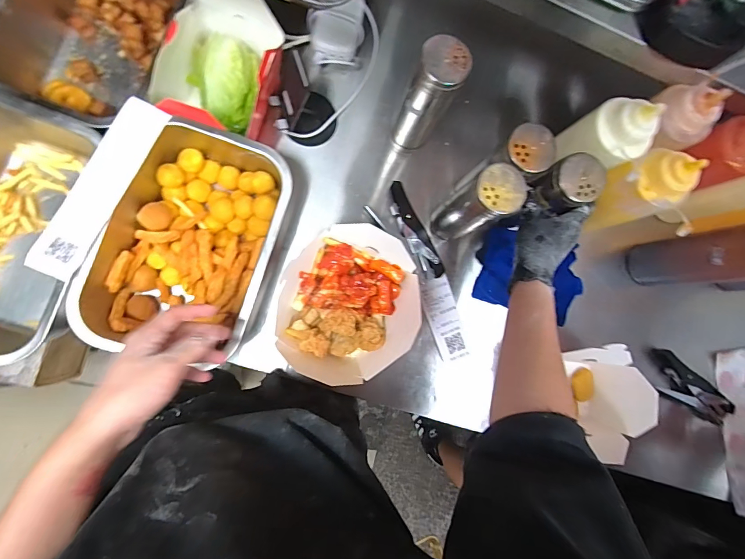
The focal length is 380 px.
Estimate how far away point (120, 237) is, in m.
0.49
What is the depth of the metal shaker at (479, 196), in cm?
54.9
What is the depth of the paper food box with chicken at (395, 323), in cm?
54.8
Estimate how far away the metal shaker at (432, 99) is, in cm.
55.4
